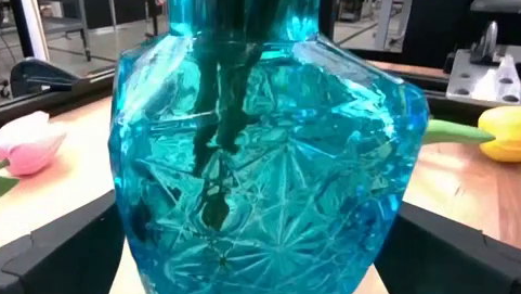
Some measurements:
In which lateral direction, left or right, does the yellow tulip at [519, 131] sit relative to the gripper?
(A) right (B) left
(A) right
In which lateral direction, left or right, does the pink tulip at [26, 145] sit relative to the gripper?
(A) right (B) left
(B) left
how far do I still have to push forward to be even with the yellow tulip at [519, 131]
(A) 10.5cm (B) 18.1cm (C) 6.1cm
(A) 10.5cm
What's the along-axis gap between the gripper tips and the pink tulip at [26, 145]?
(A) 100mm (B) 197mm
(A) 100mm
